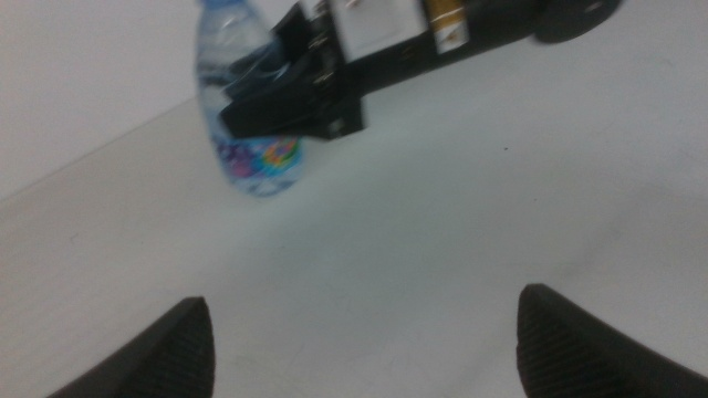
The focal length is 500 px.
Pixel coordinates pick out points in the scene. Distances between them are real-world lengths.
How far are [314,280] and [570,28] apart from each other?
0.822 feet

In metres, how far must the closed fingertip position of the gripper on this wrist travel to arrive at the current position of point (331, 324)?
0.25

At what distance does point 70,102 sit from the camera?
1.751ft

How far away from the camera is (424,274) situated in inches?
14.99

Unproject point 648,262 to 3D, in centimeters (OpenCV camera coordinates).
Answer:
(20.9, 4.5, 35.6)

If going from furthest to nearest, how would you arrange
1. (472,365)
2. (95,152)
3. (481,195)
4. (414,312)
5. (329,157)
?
(95,152) → (329,157) → (481,195) → (414,312) → (472,365)

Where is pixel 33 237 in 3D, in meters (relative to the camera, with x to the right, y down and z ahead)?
(-0.317, 0.038, 0.499)

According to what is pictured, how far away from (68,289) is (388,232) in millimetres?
283

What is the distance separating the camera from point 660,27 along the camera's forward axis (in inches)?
22.41

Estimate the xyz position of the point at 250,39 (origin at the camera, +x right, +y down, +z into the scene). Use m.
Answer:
(-0.064, -0.100, 0.314)

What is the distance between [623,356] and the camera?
0.275 ft

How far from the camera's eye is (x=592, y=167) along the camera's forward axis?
431mm

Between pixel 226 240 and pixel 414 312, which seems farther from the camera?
pixel 226 240

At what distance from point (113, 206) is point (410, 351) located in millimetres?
346

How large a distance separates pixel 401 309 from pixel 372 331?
0.088 ft

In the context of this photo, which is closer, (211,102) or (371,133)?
(211,102)

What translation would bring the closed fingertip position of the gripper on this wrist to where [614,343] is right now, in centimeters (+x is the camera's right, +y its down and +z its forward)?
(4.2, -0.6, -3.1)

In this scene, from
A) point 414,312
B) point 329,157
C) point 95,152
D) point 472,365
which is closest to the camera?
point 472,365

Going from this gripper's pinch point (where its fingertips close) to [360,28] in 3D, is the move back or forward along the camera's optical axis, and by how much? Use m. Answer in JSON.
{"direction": "forward", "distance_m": 0.184}

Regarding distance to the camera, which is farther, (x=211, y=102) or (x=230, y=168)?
(x=230, y=168)

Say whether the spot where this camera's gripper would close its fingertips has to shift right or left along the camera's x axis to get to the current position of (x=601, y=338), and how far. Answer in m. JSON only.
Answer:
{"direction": "right", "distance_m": 0.040}

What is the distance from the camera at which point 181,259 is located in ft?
1.44

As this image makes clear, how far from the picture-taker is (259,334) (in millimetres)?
369

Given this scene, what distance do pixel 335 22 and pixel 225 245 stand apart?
22.9 centimetres

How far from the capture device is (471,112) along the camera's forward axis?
51.5 centimetres

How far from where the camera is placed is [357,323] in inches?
14.18

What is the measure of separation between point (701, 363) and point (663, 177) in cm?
16.5
